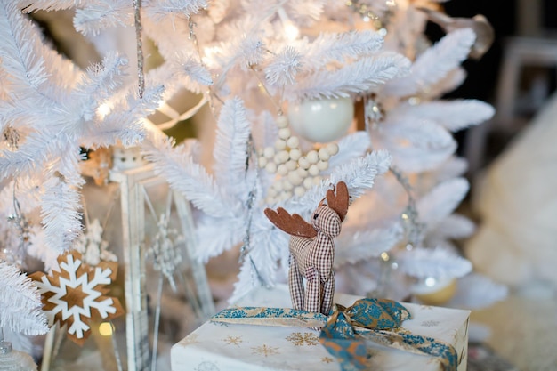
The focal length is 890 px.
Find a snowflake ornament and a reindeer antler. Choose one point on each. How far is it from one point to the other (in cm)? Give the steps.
Snowflake ornament: pixel (77, 294), depth ~ 103.2 cm
Reindeer antler: pixel (290, 222), depth ~ 96.0 cm
Offset in the image plane ~ 26.0 cm
Depth offset = 103.2 - 96.0 = 7.2 cm
Straight-line distance = sqrt(offset in the image plane**2 + depth offset**2) = sqrt(26.0**2 + 7.2**2) = 27.0 cm
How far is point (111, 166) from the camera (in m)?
1.11
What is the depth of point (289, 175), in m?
1.07
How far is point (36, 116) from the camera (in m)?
0.97
